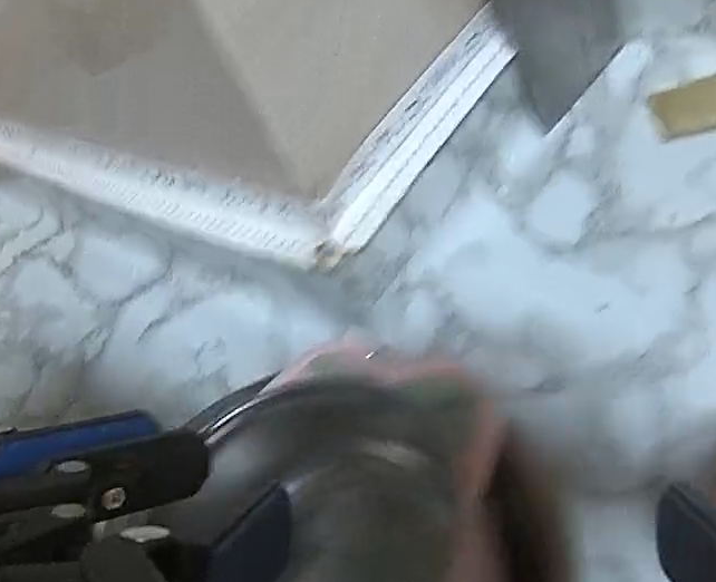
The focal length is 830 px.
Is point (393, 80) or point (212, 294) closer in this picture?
point (393, 80)

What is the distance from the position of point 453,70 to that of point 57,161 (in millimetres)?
265

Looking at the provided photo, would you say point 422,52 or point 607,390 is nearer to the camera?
point 607,390

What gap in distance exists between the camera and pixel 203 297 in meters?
0.462

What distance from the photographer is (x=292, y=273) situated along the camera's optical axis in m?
0.385

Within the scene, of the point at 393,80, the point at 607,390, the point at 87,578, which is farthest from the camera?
the point at 393,80

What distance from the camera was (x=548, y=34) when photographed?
0.417 metres

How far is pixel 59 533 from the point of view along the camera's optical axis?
0.143 metres

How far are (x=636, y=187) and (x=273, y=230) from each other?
17.8 cm

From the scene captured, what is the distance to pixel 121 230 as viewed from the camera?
1.657 ft

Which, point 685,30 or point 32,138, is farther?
point 32,138

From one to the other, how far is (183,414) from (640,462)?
0.740 feet

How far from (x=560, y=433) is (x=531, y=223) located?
0.394 feet

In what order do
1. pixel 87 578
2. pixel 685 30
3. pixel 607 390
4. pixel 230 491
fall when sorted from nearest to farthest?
pixel 87 578, pixel 230 491, pixel 607 390, pixel 685 30

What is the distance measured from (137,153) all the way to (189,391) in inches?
5.13

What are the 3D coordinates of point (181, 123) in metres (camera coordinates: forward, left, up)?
(0.371, 0.082, 0.076)

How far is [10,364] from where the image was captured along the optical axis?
1.628ft

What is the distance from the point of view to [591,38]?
0.443m

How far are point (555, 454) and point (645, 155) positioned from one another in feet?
0.569

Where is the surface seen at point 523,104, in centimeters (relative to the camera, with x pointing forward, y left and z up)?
(43.7, -8.8, 10.2)

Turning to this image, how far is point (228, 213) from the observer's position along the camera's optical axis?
15.88 inches

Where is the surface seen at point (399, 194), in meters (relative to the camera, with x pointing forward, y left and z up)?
(0.372, -0.018, 0.043)

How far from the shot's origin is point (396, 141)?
38.3 cm
